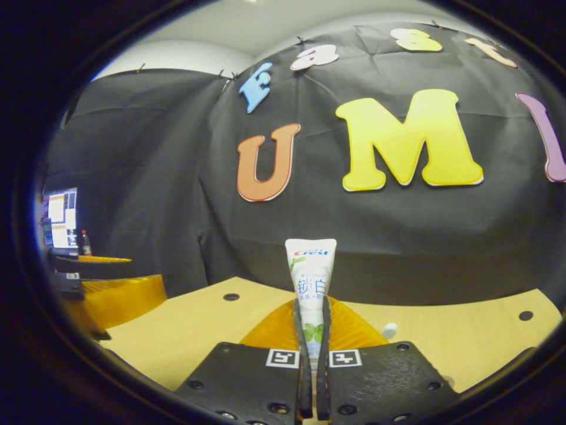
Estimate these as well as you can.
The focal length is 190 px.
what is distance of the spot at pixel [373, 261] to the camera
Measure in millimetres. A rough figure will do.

398

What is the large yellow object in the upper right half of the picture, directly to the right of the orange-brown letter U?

It is a decorative letter M.

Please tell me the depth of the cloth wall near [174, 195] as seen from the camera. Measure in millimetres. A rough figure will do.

919

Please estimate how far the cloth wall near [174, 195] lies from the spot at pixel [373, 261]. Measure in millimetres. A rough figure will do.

1003

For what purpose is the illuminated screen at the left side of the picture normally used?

It is normally used to display visual information from a computer.

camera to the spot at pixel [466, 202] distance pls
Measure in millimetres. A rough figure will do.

250

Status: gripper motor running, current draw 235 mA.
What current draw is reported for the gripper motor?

235 mA

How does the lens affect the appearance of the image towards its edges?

The image shows wide-angle fisheye distortion, with a dark, curved border around the view.

